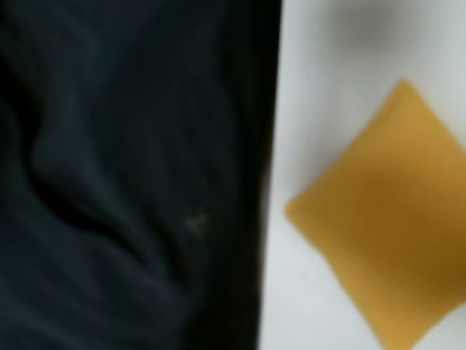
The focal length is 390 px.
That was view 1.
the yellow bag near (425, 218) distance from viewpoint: 18.6cm
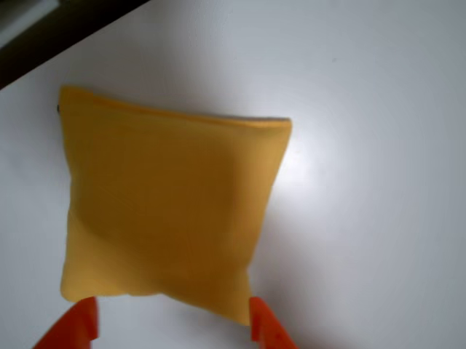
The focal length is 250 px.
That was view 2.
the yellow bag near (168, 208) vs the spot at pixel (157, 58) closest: the spot at pixel (157, 58)
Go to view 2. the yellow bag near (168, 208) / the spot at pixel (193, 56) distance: 8.6cm
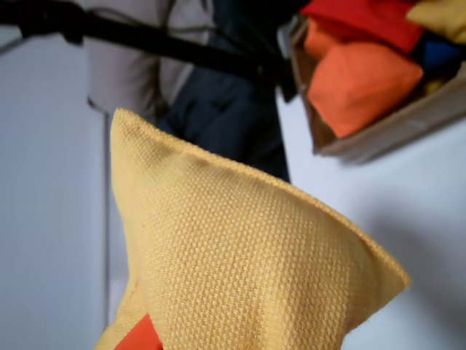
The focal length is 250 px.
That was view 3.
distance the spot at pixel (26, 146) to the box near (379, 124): 134.3cm
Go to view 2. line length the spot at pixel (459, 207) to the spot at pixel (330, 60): 12.9cm
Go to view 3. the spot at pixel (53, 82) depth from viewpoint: 114.5cm
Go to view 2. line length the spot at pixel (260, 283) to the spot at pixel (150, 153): 11.9cm
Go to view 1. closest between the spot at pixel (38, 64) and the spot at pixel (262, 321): the spot at pixel (262, 321)
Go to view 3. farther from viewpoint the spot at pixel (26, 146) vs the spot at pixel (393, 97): the spot at pixel (26, 146)
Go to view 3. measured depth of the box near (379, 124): 20.1cm
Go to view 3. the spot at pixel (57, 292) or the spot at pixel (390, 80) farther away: the spot at pixel (57, 292)
